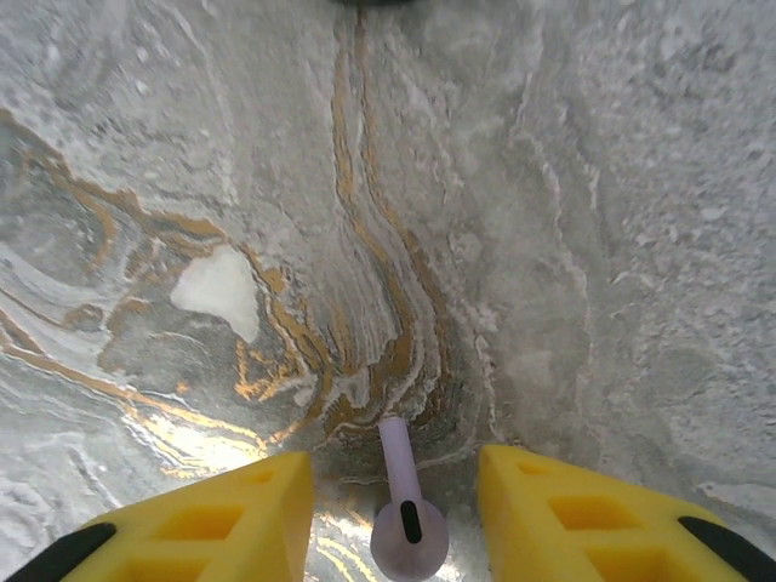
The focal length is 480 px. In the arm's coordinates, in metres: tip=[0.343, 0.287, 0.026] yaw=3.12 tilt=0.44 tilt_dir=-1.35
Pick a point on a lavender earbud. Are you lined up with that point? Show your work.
Lavender earbud: pixel (400, 515)
Where the gripper would land: (394, 470)
Offset right in the image ~ 0.001 m
Offset up in the image ~ -0.007 m
Image right, in the arm's axes = (cos(yaw), sin(yaw)) = (cos(3.12), sin(3.12)) = (-1.000, 0.022)
Image up, in the arm's axes = (-sin(yaw), cos(yaw)) = (-0.022, -1.000)
Move = offset right * image right + offset up * image up = 0.001 * (-1.000, 0.022) + (-0.007) * (-0.022, -1.000) = (-0.001, 0.007) m
Goal = tip + move = (0.343, 0.287) + (-0.001, 0.007) = (0.342, 0.294) m
Distance to move = sqrt((-0.001)**2 + 0.007**2) = 0.007 m
Lined up (within 0.02 m)? 0.007 < 0.02, so yes
